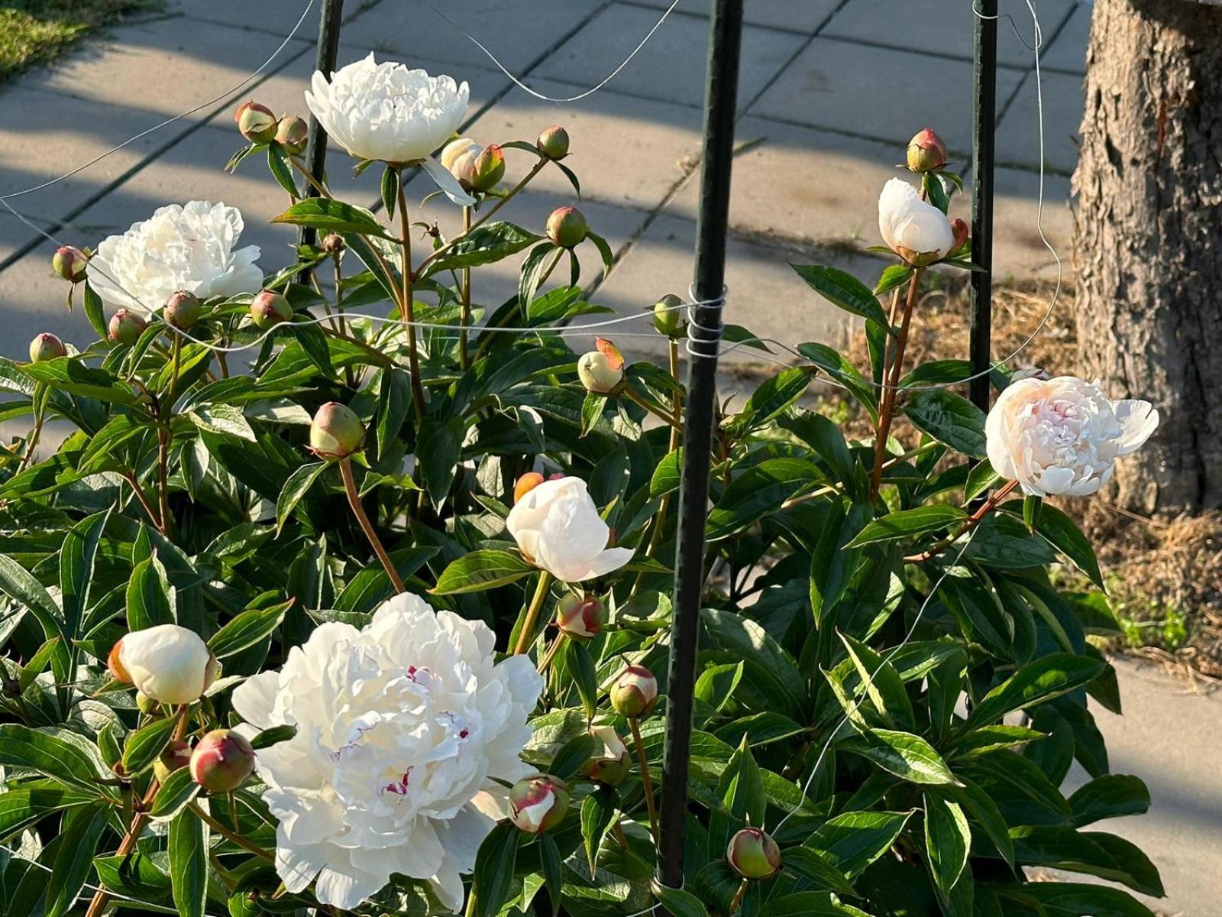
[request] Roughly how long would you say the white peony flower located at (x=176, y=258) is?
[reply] 13 centimeters
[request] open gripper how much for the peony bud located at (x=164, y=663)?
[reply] 4 centimeters
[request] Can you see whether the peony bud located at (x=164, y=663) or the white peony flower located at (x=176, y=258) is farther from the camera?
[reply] the white peony flower
